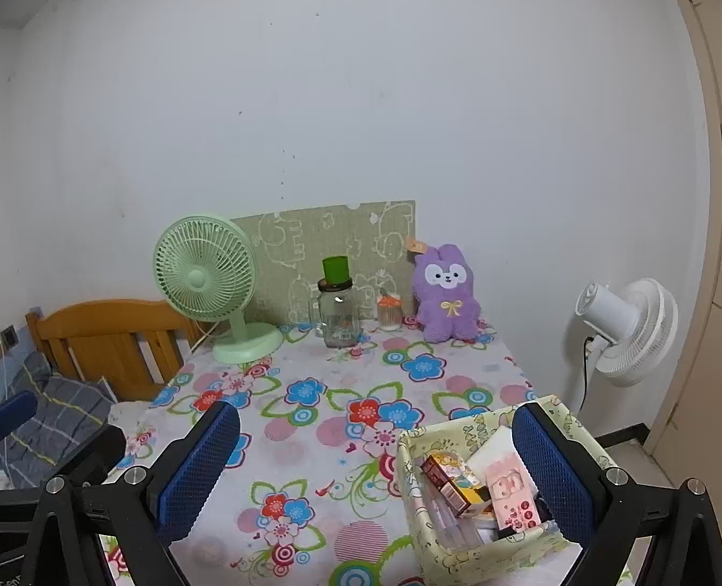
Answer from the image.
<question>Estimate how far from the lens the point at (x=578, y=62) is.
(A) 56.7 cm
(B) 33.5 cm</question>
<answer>A</answer>
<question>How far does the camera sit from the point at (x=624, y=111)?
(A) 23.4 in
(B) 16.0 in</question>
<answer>A</answer>
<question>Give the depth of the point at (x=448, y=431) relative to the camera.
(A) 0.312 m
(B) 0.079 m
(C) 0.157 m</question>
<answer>A</answer>
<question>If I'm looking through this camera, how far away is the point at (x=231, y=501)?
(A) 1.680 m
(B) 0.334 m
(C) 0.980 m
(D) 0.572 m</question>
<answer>B</answer>
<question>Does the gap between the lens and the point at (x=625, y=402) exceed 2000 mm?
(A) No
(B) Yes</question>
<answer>A</answer>
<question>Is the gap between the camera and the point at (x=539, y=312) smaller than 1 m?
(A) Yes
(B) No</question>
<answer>A</answer>
